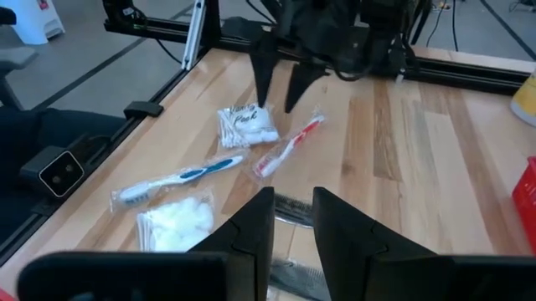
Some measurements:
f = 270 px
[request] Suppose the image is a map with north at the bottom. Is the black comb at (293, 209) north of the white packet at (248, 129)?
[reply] yes
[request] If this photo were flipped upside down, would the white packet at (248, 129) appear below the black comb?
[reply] yes
